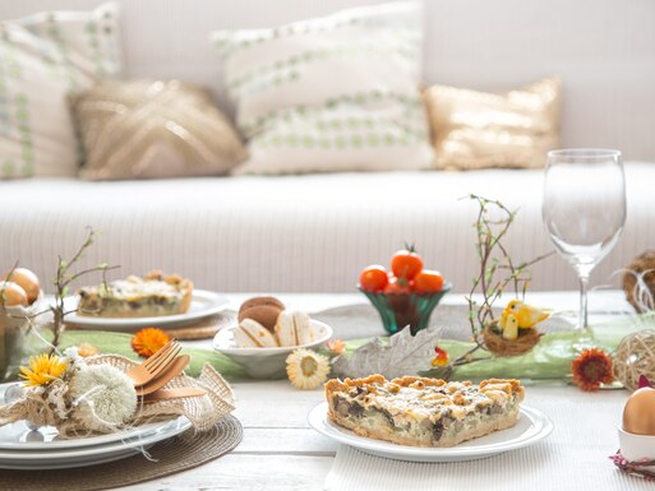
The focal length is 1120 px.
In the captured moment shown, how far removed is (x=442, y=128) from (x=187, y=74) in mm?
825

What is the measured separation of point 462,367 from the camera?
124cm

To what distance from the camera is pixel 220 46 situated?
11.0 ft

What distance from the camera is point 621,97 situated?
131 inches

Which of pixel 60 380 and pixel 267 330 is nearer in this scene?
pixel 60 380

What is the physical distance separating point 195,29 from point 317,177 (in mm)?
740

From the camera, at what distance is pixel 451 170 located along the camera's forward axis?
3.13 m

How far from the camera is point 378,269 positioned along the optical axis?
147 centimetres

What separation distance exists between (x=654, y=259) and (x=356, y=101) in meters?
1.78

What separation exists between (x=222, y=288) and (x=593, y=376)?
1522 mm

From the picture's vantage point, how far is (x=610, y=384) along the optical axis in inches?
47.7

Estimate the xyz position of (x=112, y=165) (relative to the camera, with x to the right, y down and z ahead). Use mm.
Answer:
(-600, -225, 3116)

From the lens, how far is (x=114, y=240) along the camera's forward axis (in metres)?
2.62

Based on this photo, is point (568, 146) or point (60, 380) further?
point (568, 146)

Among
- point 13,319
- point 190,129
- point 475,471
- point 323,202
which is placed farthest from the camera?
point 190,129

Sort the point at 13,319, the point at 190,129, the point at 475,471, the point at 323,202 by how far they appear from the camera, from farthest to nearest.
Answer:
1. the point at 190,129
2. the point at 323,202
3. the point at 13,319
4. the point at 475,471

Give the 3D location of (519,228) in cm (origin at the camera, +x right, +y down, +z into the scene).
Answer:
(43, -4, 253)

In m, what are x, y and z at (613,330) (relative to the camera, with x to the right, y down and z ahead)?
(0.34, 0.10, 1.35)

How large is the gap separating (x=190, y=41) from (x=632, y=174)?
1393mm

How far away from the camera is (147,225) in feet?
8.62

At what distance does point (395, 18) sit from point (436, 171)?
49 centimetres

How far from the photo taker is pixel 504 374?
1238 millimetres
